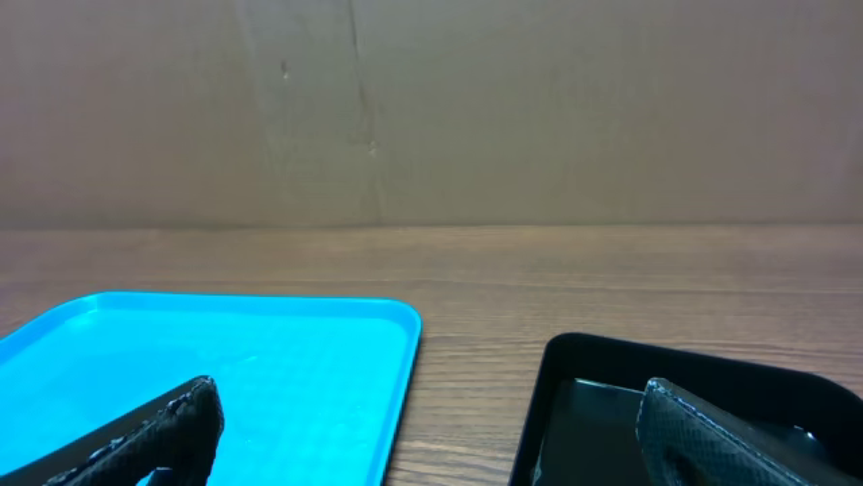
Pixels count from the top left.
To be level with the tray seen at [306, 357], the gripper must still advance 24.1 cm.
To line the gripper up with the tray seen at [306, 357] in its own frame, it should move 11.0 cm left and 18.6 cm down.
